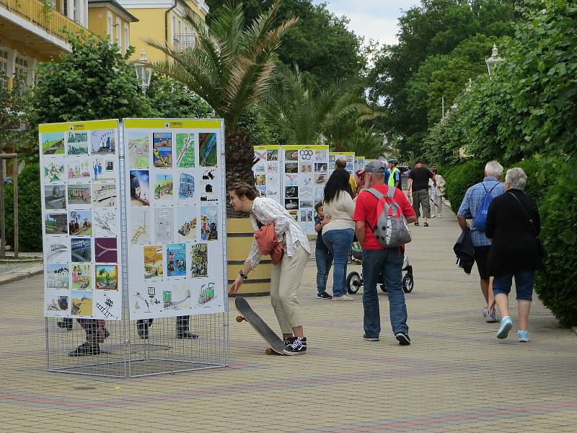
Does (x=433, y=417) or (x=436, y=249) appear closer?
(x=433, y=417)

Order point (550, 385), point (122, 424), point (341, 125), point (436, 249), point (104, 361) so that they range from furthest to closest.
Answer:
point (341, 125) → point (436, 249) → point (104, 361) → point (550, 385) → point (122, 424)

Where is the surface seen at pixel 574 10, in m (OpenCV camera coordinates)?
(2.25, -1.62, 8.76)

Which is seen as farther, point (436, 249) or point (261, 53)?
point (436, 249)

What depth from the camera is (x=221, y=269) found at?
9695 millimetres

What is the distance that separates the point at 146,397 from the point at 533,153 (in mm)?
14013

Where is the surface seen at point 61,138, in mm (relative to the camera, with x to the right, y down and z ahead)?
(-1902, -656, 9344)

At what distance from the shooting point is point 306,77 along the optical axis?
45.4 metres

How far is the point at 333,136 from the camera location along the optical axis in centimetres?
4681

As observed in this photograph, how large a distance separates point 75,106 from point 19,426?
19687 millimetres

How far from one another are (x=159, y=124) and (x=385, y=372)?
2.76 m

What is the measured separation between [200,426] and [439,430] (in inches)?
59.8

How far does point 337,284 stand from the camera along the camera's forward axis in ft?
50.0

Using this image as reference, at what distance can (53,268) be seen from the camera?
952 centimetres

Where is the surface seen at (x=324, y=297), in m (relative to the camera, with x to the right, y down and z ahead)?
(0.50, 1.14, 15.62)

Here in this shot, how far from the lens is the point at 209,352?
34.3 ft

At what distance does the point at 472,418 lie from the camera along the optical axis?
732cm

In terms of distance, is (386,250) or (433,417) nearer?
(433,417)

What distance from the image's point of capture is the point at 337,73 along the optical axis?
247 ft

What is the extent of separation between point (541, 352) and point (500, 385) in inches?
74.0

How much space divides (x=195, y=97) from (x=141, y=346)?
2244 centimetres

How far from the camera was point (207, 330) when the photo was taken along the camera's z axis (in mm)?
11344

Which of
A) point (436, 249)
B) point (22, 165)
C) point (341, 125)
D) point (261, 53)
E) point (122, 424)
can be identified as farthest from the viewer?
point (341, 125)
